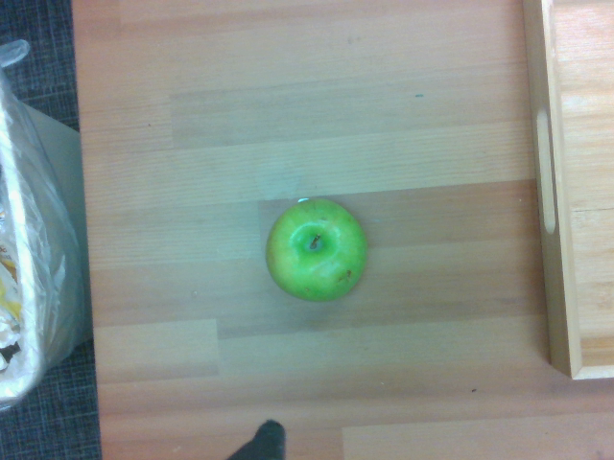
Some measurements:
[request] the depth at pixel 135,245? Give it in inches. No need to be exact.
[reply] 17 inches
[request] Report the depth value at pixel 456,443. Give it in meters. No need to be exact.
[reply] 0.42 meters
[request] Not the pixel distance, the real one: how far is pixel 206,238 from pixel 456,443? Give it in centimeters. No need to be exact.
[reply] 23 centimeters
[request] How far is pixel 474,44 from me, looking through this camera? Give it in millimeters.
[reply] 428 millimeters
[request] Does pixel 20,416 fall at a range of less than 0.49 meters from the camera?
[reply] no
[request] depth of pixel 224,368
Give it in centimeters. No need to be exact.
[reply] 43 centimeters
